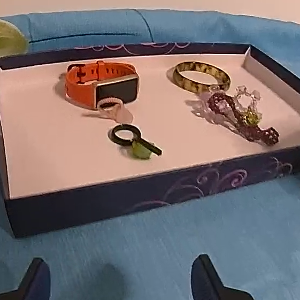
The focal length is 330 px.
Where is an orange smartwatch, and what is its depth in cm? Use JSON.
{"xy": [100, 85], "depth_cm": 25.3}
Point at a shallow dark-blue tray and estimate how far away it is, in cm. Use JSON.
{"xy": [170, 196], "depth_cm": 19.3}
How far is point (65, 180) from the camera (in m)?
0.208
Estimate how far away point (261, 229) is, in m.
0.192
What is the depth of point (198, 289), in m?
0.108
